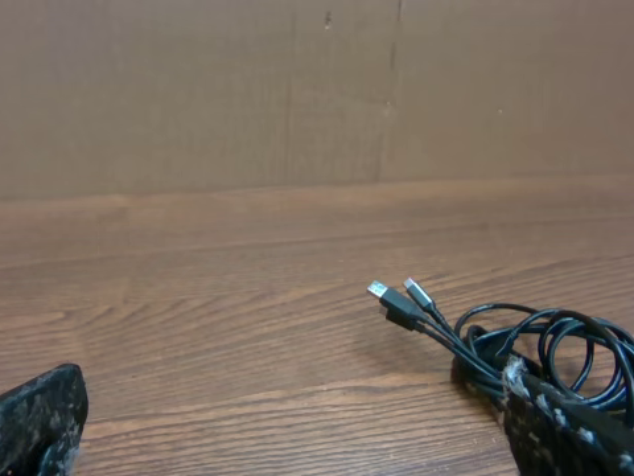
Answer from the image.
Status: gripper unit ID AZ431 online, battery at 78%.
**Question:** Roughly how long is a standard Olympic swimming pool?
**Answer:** 50 metres

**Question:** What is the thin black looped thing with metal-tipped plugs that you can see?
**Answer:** A USB cable

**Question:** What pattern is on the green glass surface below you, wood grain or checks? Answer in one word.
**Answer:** Wood-grain (brown, not green glass)

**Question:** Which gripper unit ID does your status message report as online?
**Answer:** The gripper unit ID is AZ431.

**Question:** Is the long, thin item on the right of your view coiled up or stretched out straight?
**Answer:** Coiled up

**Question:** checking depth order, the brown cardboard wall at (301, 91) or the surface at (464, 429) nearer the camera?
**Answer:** The surface at (464, 429)

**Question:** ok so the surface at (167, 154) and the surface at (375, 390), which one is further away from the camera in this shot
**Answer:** The surface at (167, 154)

